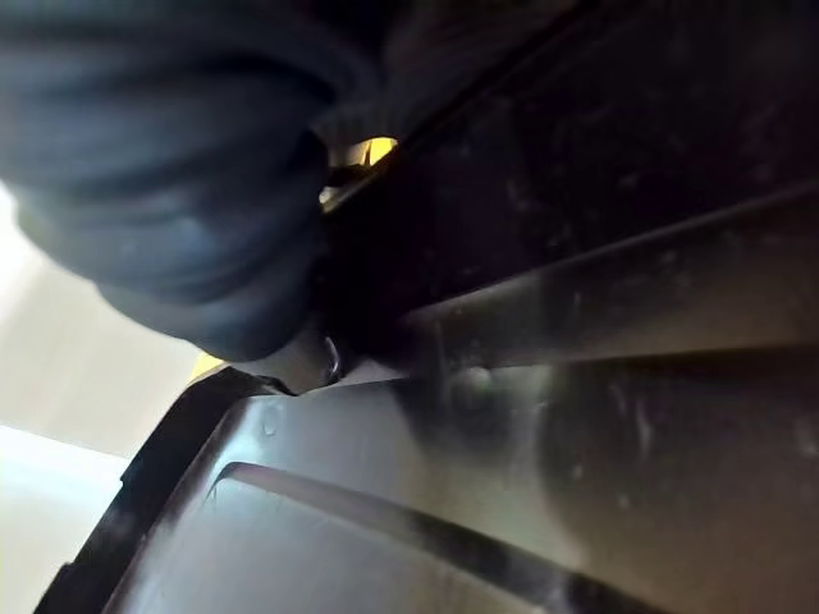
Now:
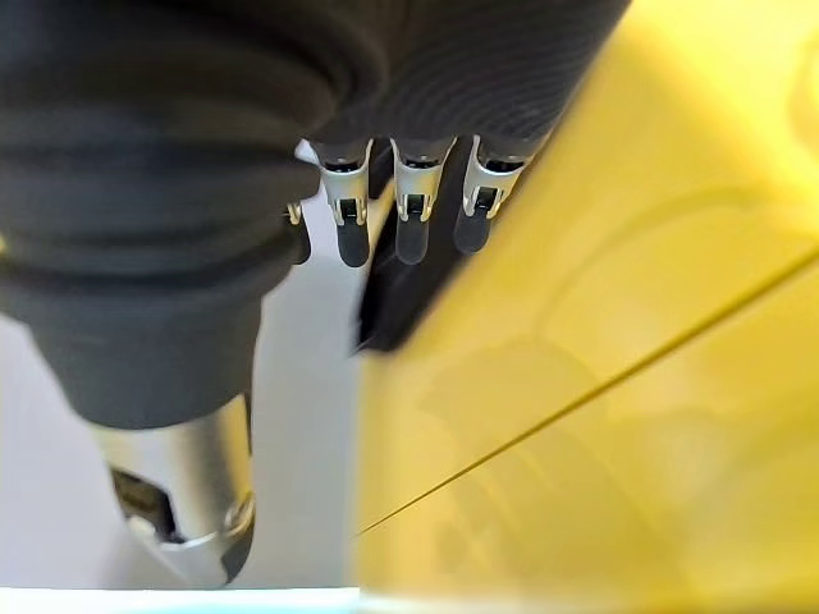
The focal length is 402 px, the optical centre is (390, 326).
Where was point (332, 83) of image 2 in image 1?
on the gripper
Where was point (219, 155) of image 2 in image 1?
on the gripper
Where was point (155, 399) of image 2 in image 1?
on the gripper
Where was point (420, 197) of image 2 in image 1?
moved
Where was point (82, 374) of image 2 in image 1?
on the gripper
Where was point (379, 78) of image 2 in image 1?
on the gripper
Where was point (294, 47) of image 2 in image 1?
on the gripper
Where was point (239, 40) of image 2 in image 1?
on the gripper
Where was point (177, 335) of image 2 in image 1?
on the gripper
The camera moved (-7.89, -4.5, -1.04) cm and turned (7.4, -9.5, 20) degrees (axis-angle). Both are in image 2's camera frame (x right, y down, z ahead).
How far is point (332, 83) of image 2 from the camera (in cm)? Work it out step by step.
In image 1: it moves with the camera, so can't triangulate
Depth by eye: about 6.3 cm
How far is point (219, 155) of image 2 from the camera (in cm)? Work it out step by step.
In image 1: it moves with the camera, so can't triangulate
Depth by eye: about 5.5 cm
